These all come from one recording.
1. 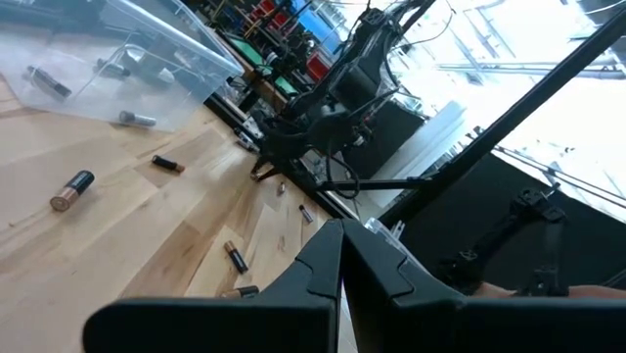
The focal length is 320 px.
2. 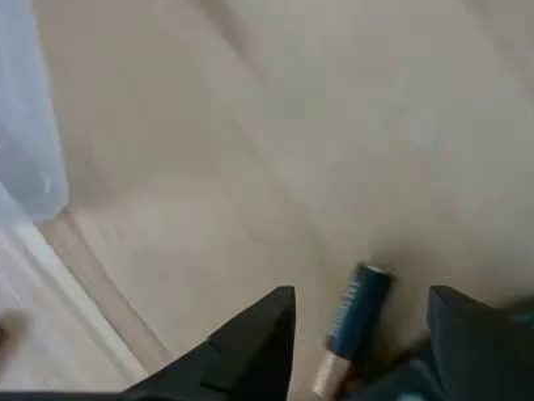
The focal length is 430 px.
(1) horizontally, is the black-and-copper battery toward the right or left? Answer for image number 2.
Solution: right
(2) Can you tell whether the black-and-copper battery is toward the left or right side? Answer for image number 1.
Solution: left
